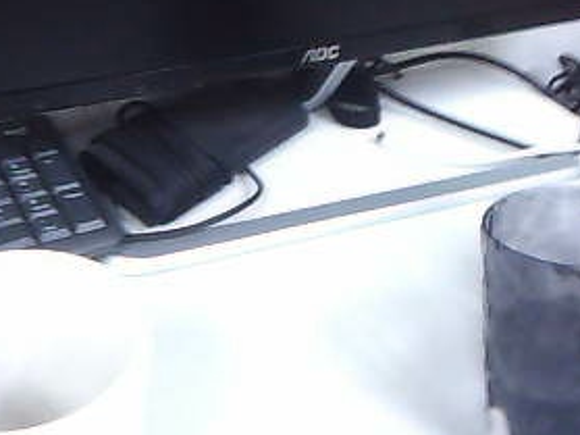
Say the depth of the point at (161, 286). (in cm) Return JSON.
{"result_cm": 50.5}
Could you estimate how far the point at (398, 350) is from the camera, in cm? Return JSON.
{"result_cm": 48.3}
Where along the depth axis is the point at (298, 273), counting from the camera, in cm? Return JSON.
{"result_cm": 52.3}
